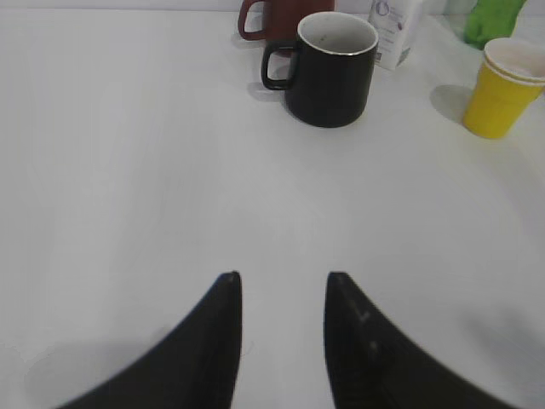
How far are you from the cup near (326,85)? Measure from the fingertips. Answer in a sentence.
It measures 0.323 m.
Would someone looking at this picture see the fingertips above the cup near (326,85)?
No.
